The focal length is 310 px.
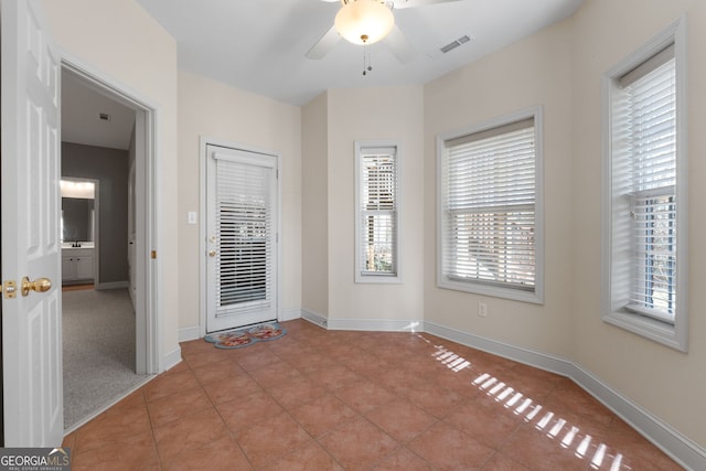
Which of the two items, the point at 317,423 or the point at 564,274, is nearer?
the point at 317,423

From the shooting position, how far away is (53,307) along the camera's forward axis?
1.55m

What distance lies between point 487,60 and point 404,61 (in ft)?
3.74

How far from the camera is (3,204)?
1.07 m

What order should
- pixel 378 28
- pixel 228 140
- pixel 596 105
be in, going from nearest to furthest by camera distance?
pixel 378 28 → pixel 596 105 → pixel 228 140

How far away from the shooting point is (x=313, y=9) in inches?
91.0

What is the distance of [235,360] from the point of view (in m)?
2.77

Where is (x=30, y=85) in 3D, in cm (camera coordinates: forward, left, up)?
(122, 125, 58)

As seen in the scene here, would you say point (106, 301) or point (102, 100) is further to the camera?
point (106, 301)

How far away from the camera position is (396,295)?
3.55 m

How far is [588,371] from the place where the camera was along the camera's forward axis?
225cm

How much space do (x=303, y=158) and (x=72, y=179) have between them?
502 centimetres

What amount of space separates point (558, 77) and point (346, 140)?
2.06 meters

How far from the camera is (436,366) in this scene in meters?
2.64

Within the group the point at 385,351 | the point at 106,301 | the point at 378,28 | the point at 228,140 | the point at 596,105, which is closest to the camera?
the point at 378,28

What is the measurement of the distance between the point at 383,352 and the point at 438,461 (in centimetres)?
141

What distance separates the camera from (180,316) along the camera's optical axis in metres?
3.20

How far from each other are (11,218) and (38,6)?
931 millimetres

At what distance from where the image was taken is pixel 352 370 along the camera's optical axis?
2.59 metres

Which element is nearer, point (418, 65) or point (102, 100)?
point (418, 65)

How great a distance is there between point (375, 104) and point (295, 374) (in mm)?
2901

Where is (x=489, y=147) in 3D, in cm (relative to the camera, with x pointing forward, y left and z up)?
(297, -129, 84)

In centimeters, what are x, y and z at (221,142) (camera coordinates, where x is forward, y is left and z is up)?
(343, 144, 101)
